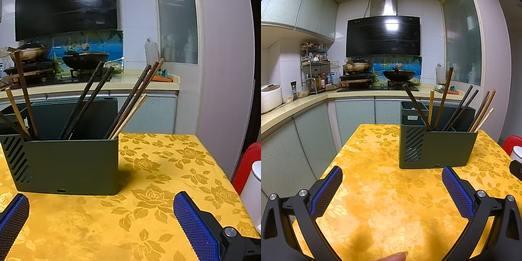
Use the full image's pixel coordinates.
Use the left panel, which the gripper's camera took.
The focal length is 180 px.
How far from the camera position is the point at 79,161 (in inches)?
10.86

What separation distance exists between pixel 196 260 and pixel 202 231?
186mm

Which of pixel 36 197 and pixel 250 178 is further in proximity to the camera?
pixel 250 178

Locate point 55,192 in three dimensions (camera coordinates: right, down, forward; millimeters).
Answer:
(-138, 116, 299)

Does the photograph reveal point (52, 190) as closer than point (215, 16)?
Yes

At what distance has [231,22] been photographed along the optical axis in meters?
0.597

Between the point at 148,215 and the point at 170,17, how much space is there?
1178mm

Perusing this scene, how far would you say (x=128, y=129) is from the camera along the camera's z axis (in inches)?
41.18

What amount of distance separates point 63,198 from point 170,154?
0.945ft

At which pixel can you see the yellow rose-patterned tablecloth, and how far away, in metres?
(103, 245), 0.209 metres

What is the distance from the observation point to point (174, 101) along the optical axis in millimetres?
1002

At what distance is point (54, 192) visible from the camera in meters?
0.299

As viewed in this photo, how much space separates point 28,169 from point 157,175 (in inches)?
10.24

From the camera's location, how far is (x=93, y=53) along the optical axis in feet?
3.417

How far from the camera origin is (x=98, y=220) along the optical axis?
0.253m

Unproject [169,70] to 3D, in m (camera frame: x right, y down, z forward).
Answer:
(0.267, -0.396, 1.121)

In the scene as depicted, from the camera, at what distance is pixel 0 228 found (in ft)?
0.183

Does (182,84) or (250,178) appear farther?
(182,84)
